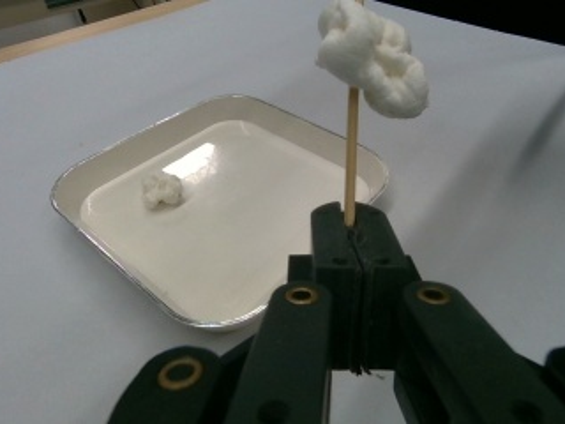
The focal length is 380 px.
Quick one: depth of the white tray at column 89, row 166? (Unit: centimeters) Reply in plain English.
Somewhere near 23.4cm.

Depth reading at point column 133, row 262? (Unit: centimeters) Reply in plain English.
Point column 133, row 262 sits about 20.1cm away.

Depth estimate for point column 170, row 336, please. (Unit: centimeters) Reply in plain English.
That's 17.4cm.

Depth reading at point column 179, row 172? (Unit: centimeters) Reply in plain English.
Somewhere near 25.0cm.

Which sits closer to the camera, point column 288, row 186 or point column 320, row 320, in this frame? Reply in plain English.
Point column 320, row 320, by the look of it.

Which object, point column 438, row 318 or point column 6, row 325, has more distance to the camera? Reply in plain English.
Point column 6, row 325, by depth.

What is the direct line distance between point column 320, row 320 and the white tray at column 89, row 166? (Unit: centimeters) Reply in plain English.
Approximately 21.3cm.

